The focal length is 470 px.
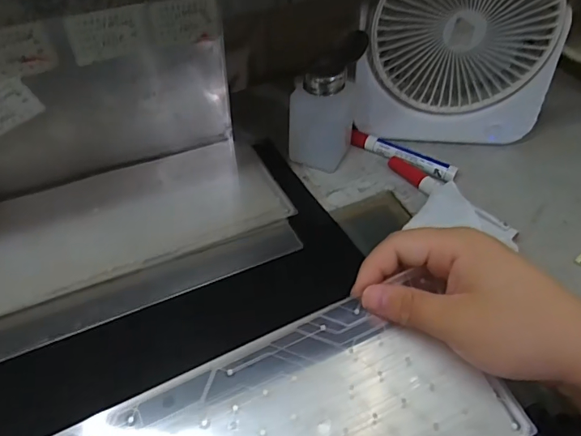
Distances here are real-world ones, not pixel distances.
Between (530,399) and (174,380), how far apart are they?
21.6 centimetres

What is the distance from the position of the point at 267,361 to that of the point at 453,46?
338 millimetres

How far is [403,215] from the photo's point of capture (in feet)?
1.433

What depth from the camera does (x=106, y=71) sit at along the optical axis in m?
0.410

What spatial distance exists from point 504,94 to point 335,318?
0.318 m

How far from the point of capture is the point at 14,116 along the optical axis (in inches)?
15.72

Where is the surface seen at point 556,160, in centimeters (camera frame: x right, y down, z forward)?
(27.7, -6.0, 49.1)

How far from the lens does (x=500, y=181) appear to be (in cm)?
48.7

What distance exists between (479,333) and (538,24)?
32.1cm

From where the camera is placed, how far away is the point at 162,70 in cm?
43.2

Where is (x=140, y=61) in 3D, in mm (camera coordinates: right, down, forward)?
(-132, -138, 416)

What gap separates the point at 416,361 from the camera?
28.4 cm

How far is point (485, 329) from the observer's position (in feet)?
0.795

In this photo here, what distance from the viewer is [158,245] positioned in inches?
15.81

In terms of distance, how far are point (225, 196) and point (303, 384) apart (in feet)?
0.706

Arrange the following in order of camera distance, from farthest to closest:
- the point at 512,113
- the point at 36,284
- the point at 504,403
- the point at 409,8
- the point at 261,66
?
1. the point at 261,66
2. the point at 512,113
3. the point at 409,8
4. the point at 36,284
5. the point at 504,403

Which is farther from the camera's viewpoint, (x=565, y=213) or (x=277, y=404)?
(x=565, y=213)

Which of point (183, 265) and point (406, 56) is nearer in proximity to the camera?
point (183, 265)

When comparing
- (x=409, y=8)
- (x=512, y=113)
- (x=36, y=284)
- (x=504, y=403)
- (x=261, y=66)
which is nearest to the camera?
(x=504, y=403)

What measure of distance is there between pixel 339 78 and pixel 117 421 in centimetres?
32.8

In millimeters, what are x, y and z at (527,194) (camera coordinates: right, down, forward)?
(234, -24, 464)

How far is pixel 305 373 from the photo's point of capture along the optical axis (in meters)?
0.278

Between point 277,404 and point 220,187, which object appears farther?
point 220,187
